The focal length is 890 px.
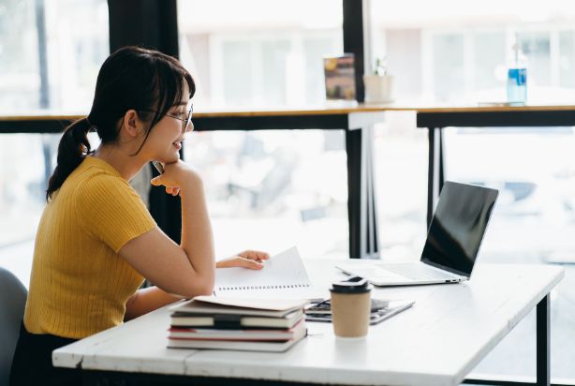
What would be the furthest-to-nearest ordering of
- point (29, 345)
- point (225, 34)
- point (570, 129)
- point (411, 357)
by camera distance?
point (225, 34), point (570, 129), point (29, 345), point (411, 357)

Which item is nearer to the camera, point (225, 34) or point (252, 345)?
point (252, 345)

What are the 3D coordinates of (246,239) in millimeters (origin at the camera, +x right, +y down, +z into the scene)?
(-183, 209, 4020)

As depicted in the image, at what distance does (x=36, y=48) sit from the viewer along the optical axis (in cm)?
429

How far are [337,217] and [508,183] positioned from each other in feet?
2.43

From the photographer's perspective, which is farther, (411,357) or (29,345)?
(29,345)

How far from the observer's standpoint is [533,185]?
11.5 ft

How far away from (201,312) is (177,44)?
269 centimetres

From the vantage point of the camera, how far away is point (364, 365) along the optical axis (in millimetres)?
1446

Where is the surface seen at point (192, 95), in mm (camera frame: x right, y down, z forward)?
(-221, -227, 2076)

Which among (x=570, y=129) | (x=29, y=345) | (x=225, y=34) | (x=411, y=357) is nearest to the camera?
(x=411, y=357)

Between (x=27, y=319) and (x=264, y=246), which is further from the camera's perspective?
(x=264, y=246)

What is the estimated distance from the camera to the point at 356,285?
1.62 m

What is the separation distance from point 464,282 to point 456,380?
73 centimetres

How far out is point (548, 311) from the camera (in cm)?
225

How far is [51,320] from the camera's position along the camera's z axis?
188 centimetres

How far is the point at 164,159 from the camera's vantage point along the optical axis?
205 cm

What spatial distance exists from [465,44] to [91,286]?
222 cm

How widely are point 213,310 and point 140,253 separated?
318 millimetres

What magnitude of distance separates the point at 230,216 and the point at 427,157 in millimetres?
979

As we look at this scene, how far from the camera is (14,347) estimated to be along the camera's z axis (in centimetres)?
202

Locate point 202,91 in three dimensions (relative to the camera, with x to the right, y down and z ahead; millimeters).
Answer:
(-387, -464, 4082)

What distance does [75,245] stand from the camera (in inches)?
74.0
